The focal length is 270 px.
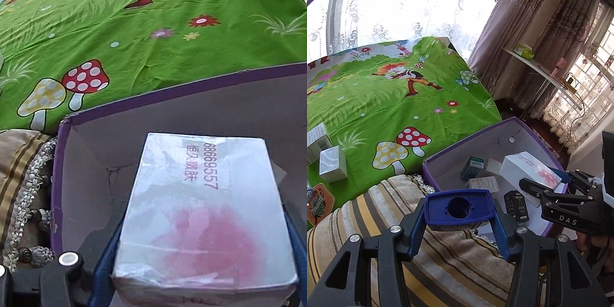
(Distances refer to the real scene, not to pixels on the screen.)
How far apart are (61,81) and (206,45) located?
16.3cm

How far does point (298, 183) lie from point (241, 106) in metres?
0.112

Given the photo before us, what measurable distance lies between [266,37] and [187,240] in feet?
0.784

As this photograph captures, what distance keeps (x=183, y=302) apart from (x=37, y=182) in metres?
0.161

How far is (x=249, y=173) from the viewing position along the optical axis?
0.375 ft

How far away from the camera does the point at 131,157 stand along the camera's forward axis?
1.012 feet

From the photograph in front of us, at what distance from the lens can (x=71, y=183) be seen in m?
0.232

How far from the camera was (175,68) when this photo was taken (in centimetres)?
25.1

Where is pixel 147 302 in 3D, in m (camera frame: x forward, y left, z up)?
(0.088, 0.005, -0.054)

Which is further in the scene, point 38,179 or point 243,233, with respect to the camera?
point 38,179

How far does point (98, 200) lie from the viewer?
0.923 feet

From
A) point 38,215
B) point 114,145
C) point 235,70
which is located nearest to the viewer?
point 38,215

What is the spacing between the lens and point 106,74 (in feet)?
0.889

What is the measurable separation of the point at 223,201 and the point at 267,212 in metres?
0.018

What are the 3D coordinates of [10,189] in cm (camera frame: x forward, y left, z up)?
(18.5, 11.1, -2.9)

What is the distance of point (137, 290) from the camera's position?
84 millimetres

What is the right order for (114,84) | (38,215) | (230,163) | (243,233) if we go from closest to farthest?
(243,233) → (230,163) → (38,215) → (114,84)

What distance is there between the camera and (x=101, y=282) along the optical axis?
0.078 m

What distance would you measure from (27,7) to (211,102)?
0.446 metres

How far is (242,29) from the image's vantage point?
0.261 metres

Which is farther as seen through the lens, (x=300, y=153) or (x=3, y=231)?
(x=300, y=153)

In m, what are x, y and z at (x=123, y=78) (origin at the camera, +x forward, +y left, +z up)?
(0.260, 0.032, 0.073)

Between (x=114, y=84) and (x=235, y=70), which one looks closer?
(x=235, y=70)
